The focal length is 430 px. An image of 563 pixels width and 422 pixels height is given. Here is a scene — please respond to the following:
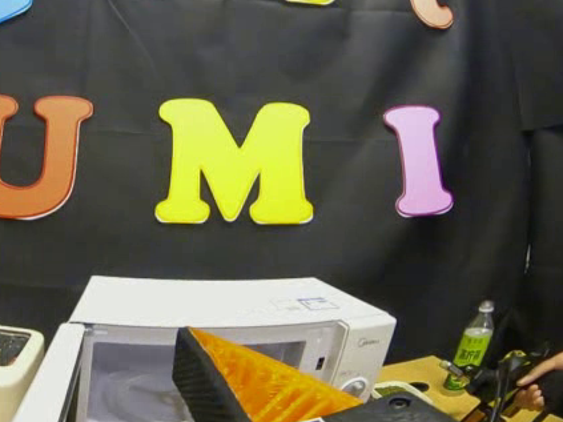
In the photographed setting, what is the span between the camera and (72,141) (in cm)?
74.4

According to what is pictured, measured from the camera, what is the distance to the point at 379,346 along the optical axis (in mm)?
505

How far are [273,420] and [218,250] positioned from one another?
76.7 centimetres

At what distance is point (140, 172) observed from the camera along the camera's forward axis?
0.80 m

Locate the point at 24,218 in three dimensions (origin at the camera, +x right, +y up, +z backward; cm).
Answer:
(-48.1, -2.8, -70.1)

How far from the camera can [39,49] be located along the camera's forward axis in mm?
714

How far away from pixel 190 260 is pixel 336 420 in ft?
2.53

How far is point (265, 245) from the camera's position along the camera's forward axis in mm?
882

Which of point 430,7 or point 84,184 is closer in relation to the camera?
point 84,184

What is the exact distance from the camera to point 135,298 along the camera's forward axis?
535 millimetres

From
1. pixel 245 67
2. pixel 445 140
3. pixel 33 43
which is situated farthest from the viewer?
pixel 445 140

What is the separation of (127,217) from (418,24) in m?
0.93

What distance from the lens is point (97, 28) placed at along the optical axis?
76.2 cm

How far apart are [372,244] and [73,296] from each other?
2.089ft

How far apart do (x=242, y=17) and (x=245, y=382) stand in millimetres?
942

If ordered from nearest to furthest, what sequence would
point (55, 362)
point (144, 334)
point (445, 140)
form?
point (55, 362)
point (144, 334)
point (445, 140)

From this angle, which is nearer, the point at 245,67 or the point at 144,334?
the point at 144,334

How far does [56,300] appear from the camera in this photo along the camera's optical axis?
2.395 ft

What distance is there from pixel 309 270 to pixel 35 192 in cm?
59.1

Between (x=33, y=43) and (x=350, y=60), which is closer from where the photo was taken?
(x=33, y=43)

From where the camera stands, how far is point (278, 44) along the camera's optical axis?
91.3 cm

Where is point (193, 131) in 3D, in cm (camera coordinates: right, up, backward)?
(-17.6, 18.4, -84.1)

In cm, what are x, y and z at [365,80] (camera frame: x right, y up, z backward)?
(21.8, 32.4, -95.8)
